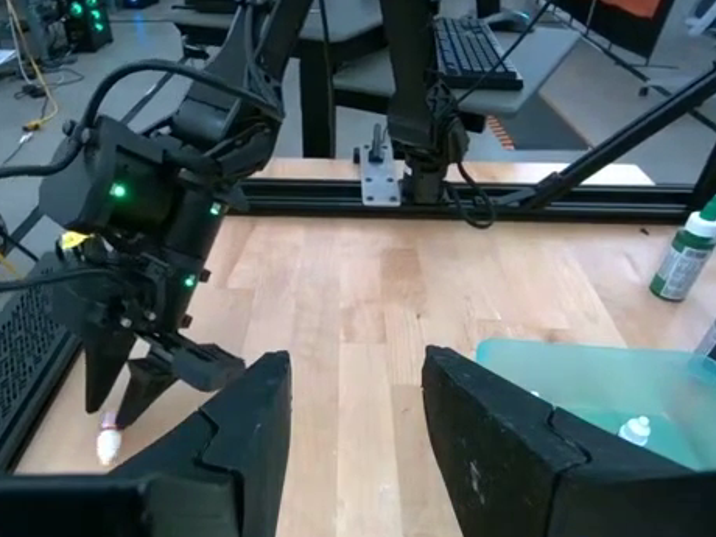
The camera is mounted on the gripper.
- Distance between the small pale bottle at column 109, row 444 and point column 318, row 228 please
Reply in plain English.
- Straight line: 14.7 in.
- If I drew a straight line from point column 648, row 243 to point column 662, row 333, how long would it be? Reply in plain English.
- Estimated: 6.8 in.
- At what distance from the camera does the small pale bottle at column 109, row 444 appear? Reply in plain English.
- About 15.2 in.
